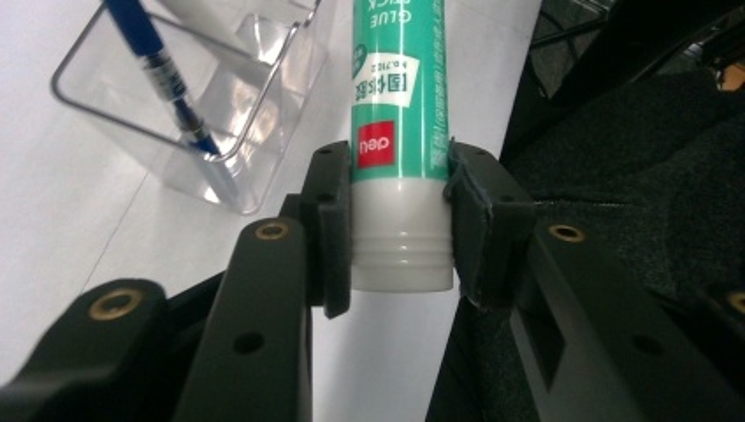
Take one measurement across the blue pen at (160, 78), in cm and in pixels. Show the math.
Physical span ≈ 1.1 cm
Edges: (151, 83), (177, 69)
Span in the image = sqrt((177 - 151)^2 + (83 - 69)^2) = 30 px
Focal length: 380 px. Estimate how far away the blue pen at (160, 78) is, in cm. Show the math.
Distance from the camera = focal length * physical span / span in the image = 380 * 1.1 / 30 = 13.9 cm
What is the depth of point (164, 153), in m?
0.138
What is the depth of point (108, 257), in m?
0.204
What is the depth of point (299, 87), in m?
0.198
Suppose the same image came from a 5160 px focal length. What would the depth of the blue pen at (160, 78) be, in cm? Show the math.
Distance from the camera = focal length * physical span / span in the image = 5160 * 1.1 / 30 = 189.2 cm
